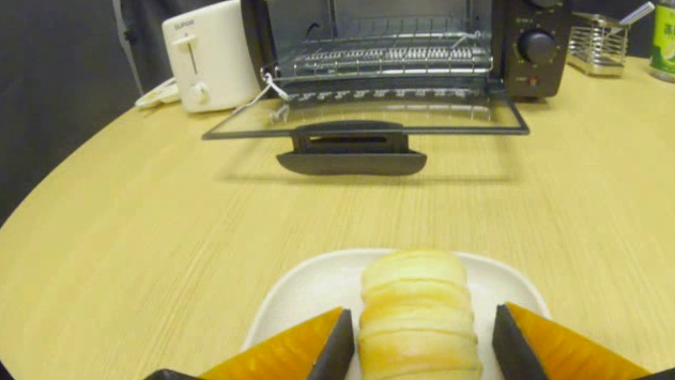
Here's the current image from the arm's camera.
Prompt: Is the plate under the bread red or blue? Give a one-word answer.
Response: White

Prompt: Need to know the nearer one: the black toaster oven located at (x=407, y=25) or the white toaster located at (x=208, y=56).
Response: the white toaster

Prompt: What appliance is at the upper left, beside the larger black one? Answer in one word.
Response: Toaster

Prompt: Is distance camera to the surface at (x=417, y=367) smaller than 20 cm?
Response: yes

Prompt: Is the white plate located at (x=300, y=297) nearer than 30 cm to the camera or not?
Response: yes

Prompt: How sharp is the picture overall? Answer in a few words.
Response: Slightly soft and grainy

